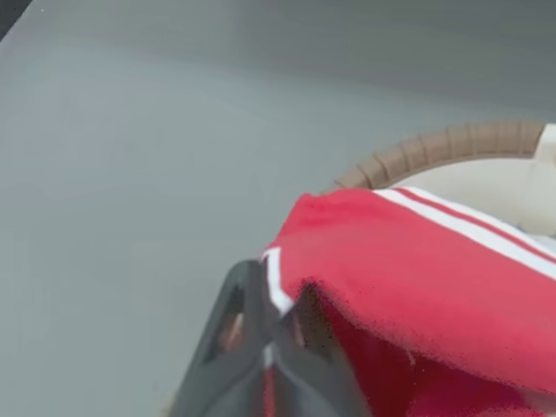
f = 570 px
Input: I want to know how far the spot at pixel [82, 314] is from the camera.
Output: It's about 391 millimeters away.
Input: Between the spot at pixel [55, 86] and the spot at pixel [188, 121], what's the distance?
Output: They're about 159 millimeters apart.
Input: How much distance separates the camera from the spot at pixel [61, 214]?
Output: Depth: 445 millimeters.
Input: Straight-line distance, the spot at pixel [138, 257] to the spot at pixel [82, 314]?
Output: 54 millimeters or so.
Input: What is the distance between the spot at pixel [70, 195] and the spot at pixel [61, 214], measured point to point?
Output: My estimate is 17 millimeters.
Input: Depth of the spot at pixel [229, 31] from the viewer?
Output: I'd estimate 502 millimeters.
